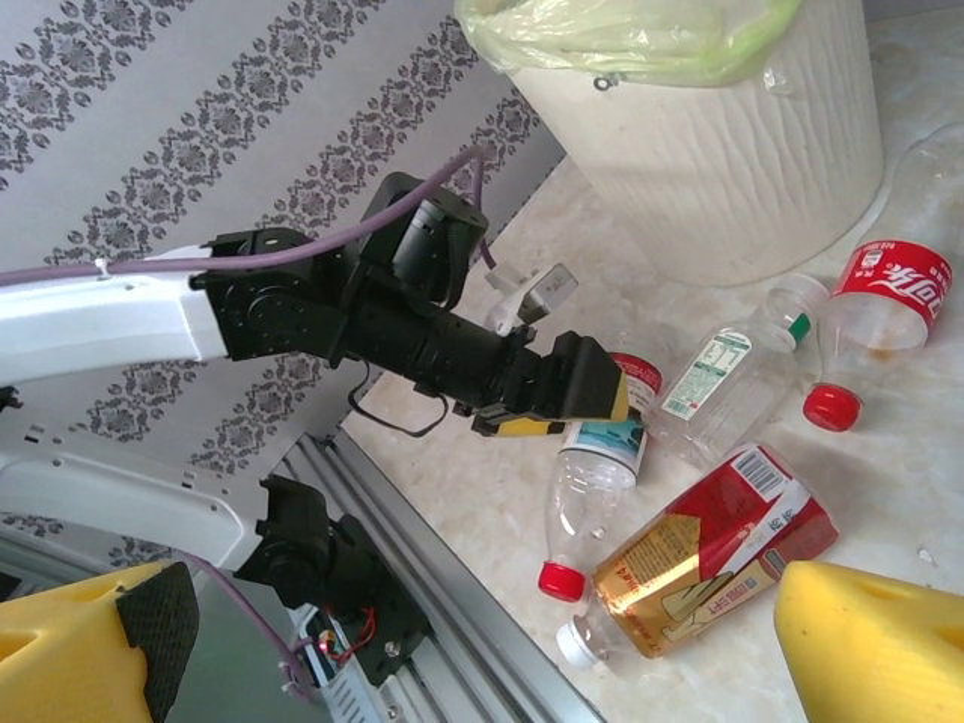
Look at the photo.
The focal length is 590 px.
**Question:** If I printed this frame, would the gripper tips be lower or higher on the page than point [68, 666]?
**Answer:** higher

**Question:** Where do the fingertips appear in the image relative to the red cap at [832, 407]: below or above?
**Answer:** below

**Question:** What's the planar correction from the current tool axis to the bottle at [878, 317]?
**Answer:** right 25.9 centimeters, down 6.4 centimeters

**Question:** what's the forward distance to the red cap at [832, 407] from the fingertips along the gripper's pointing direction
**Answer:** about 25.2 centimeters

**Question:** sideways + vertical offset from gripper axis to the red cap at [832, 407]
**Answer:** right 22.0 centimeters, down 11.1 centimeters

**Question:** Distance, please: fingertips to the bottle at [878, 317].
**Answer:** about 39.3 centimeters

